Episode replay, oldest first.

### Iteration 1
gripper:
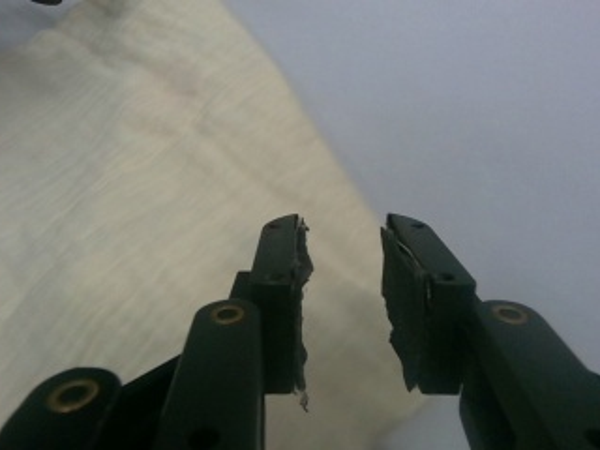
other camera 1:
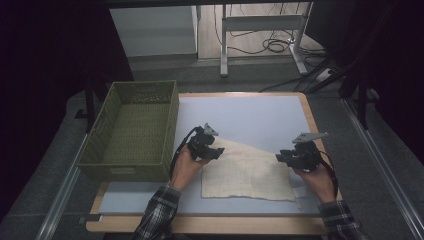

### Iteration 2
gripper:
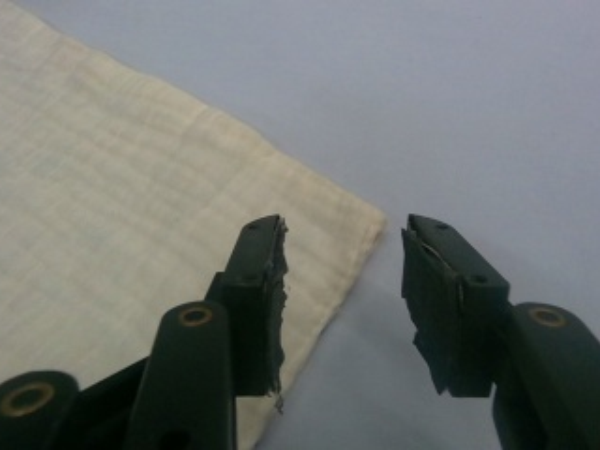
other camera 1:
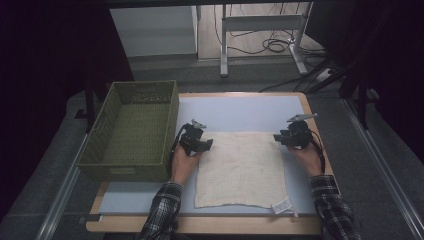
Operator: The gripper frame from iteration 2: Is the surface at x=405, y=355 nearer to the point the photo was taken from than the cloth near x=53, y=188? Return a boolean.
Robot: true
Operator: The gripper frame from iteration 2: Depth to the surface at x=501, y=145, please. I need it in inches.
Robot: Its depth is about 6.1 inches.
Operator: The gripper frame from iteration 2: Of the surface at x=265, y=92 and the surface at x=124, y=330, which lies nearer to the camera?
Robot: The surface at x=124, y=330 is nearer.
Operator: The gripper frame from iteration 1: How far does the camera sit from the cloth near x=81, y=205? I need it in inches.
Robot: Estimated at 7.6 inches.
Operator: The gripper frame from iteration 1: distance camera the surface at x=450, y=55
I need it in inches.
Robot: I'd estimate 8.3 inches.
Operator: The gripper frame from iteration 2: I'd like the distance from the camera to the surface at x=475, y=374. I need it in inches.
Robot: Somewhere near 2.9 inches.
